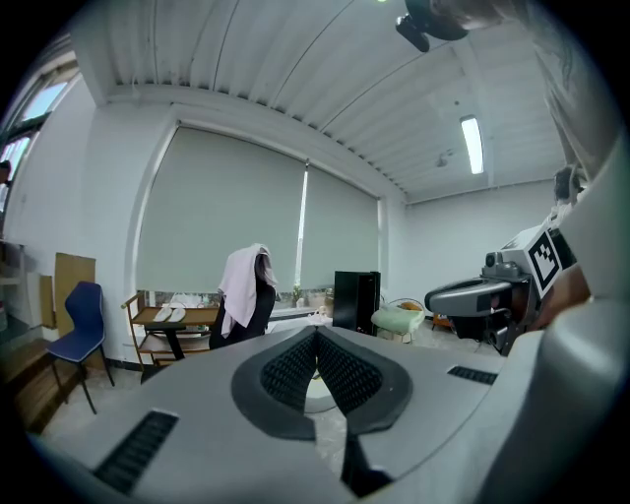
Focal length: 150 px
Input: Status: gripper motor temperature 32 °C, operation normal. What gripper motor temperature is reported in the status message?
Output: 32 °C
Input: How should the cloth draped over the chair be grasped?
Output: Gently, by pinching a fold
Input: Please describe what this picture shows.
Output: A wide-angle view from a gripper shows a white-walled room with window blinds, chairs, a draped cloth, a black cabinet-like object and robotic equipment on the right.
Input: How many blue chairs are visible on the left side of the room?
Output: One
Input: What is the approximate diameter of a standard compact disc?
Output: A standard compact disc is approximately 12 centimetres in diameter.
Input: For this photo, is the point at (x=242, y=282) or point (x=329, y=227) closer to the camera?
Output: the point at (x=242, y=282)
